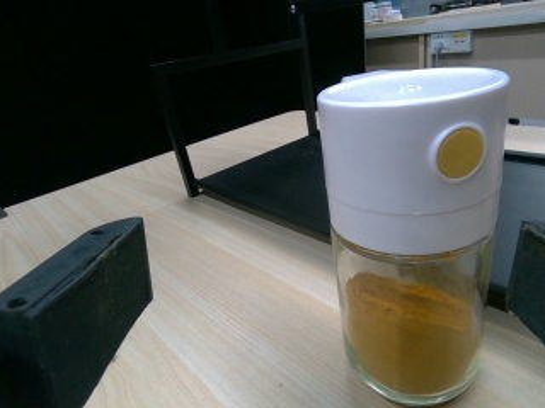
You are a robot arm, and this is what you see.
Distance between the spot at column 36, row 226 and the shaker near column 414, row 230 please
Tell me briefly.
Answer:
About 0.382 m.
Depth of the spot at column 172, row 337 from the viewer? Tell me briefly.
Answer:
0.205 m.
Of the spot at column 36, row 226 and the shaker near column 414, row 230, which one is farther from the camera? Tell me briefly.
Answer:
The spot at column 36, row 226 is farther.
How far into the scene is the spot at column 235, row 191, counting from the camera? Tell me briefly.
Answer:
Around 0.355 m.
